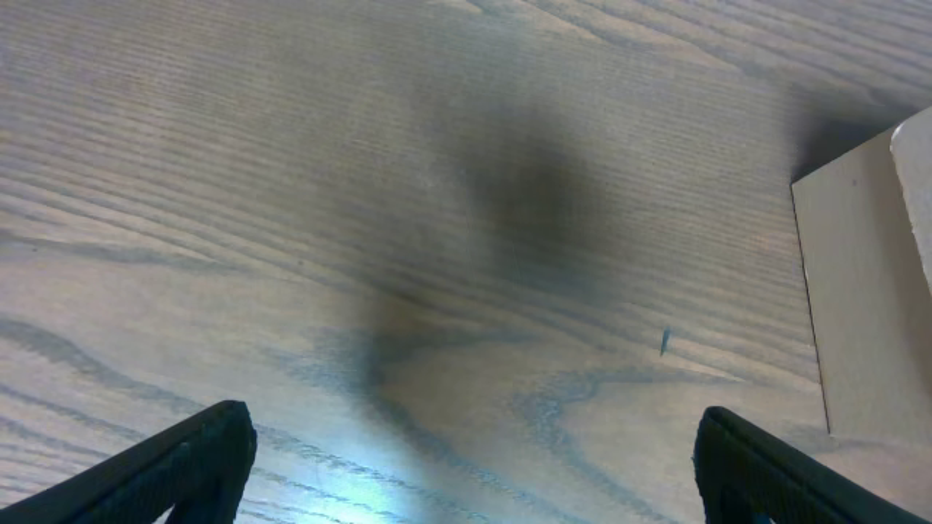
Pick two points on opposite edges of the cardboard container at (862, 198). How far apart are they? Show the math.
Physical size ~ 13.3 cm
Edges: (862, 144), (862, 437)
Size in the image = 437 - 144 = 293 px
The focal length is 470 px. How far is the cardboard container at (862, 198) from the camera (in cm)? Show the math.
Distance = focal length * physical size / size in the image = 470 * 13.3 / 293 = 21.3 cm
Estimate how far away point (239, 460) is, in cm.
9.6
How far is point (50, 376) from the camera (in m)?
0.21
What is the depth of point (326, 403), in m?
0.22
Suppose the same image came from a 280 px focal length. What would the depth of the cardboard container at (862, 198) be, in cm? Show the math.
Distance = focal length * physical size / size in the image = 280 * 13.3 / 293 = 12.7 cm
